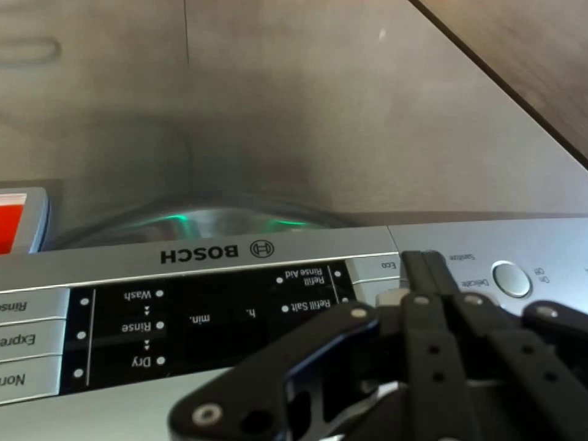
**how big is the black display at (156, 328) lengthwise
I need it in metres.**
Best guess, 0.119 metres.

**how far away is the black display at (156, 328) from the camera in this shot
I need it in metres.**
0.183 metres.

